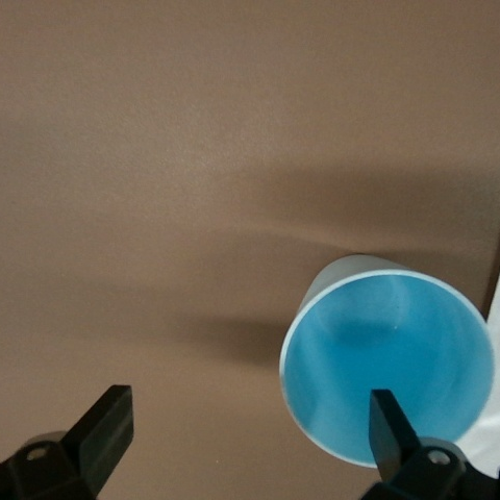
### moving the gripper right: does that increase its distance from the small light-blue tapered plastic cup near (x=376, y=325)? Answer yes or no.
no

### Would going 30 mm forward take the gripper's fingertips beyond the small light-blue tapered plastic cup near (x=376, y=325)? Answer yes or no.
no

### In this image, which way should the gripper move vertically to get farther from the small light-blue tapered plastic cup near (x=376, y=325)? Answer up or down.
down

